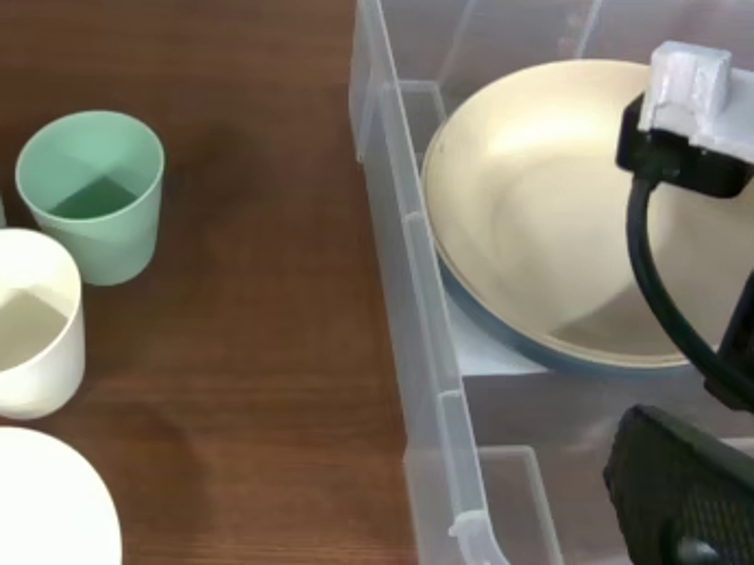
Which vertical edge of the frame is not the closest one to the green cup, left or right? right
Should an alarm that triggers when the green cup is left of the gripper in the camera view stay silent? no
